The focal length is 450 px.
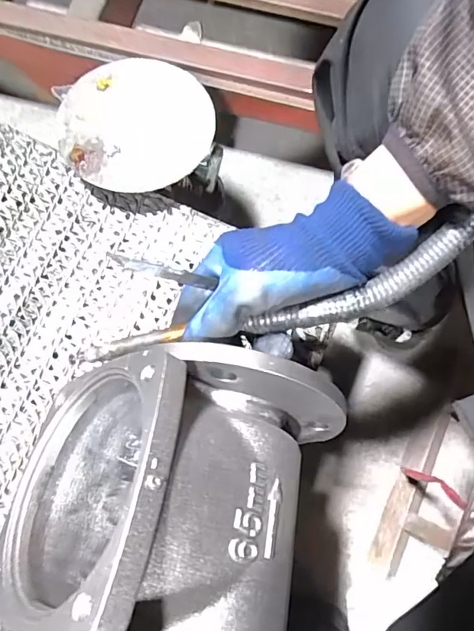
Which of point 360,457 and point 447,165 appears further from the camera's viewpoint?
point 360,457

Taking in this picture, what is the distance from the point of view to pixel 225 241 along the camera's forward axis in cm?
30.7

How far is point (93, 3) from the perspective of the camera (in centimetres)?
76.2

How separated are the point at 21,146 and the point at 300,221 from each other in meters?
0.398

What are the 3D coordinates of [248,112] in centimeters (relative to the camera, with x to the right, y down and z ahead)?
(1.6, -29.1, 65.0)

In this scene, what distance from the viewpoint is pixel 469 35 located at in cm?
23.6

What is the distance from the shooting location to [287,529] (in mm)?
283

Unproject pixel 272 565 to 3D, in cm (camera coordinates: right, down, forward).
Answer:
(2.1, 14.8, 26.8)

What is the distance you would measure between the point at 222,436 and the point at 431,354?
463 mm

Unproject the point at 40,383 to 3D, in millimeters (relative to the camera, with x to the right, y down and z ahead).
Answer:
(-199, 68, 458)

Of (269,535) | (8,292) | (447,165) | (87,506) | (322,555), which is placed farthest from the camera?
(322,555)

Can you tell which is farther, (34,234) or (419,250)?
(34,234)

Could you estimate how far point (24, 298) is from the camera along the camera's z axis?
485 millimetres

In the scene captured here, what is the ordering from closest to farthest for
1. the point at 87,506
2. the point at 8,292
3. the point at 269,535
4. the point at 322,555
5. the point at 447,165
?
the point at 447,165
the point at 269,535
the point at 87,506
the point at 8,292
the point at 322,555

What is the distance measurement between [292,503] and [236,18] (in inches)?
31.54

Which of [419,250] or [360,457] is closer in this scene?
[419,250]

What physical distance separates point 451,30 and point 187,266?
1.061 ft

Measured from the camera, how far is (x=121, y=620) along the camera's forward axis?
0.652ft

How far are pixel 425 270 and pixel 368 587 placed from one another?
48.4 cm

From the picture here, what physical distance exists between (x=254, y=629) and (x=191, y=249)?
0.354 m

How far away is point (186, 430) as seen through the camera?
0.256 m

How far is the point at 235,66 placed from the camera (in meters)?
0.658

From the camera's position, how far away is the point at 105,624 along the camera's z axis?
0.636ft
